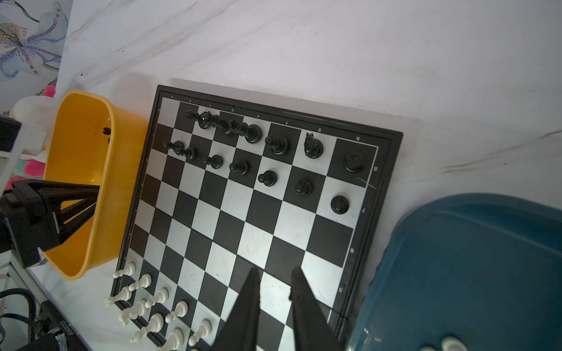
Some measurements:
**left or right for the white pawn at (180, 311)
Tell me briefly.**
My answer: left.

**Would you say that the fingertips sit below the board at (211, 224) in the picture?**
Yes.

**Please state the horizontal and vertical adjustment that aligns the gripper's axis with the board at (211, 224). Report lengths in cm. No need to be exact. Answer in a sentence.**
The sideways and vertical offset from the gripper's axis to the board at (211, 224) is 7 cm to the left and 8 cm down.

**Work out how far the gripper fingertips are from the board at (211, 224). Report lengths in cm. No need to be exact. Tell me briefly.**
About 16 cm.

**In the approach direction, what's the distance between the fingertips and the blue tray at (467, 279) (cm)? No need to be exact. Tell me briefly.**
Around 4 cm forward.

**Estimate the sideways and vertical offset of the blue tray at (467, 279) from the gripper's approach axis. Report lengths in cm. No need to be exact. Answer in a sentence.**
To line the gripper up with the blue tray at (467, 279) in its own frame, it should move 16 cm to the right and 6 cm down.

